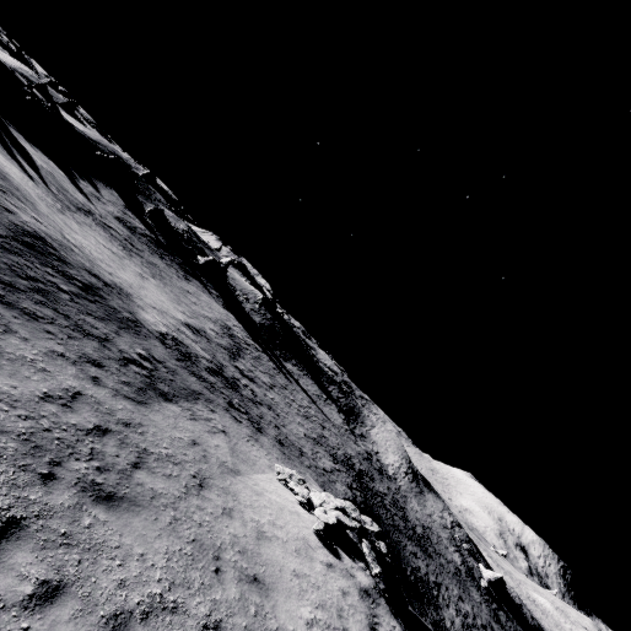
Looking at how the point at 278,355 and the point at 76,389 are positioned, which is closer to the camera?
the point at 76,389

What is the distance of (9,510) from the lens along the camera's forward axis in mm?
5740

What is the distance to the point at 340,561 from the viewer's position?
13415 millimetres

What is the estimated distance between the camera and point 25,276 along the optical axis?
11.4 meters

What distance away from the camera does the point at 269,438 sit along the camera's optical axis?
889 inches

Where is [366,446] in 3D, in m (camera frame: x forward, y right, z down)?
(61.64, 7.52, 19.93)

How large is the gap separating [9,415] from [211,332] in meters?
28.6

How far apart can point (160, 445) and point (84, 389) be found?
8.23 ft

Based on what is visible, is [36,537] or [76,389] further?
[76,389]

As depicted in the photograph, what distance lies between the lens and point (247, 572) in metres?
9.44

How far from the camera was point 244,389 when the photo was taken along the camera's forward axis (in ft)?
90.5

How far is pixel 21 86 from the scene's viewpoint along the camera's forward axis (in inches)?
1660

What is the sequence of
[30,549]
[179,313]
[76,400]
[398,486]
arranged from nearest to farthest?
[30,549] < [76,400] < [179,313] < [398,486]

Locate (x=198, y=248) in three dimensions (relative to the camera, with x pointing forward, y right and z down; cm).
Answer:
(6066, -1872, -1060)

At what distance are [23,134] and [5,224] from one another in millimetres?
32219

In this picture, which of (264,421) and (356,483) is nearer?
(264,421)

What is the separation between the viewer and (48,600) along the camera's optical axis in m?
5.26

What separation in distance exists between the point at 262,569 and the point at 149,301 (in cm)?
1732

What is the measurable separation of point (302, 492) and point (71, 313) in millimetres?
10995

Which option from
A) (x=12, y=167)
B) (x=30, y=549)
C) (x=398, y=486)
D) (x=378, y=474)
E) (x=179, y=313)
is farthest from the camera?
(x=398, y=486)

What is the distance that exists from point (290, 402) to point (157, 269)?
62.8ft

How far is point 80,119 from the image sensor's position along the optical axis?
67.0 metres

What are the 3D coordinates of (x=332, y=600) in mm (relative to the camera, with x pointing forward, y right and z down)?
(11084, 396, 7744)
